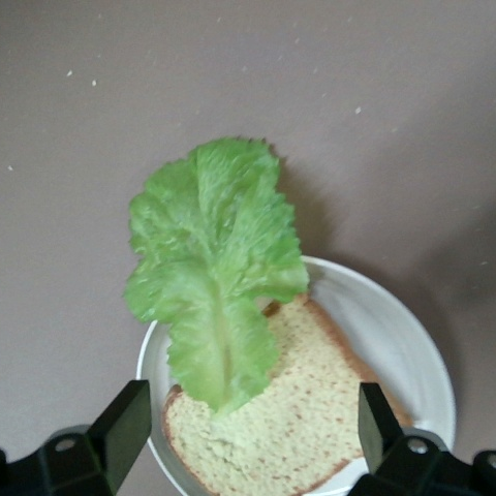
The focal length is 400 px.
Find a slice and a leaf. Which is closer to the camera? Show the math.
Slice: pixel (292, 413), depth ~ 24.9 cm
Leaf: pixel (216, 287), depth ~ 21.0 cm
Compare the depths: 21.0 < 24.9
Closer to the camera: leaf
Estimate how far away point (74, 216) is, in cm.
28.3
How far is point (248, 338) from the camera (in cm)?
20.9
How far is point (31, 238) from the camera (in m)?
0.293
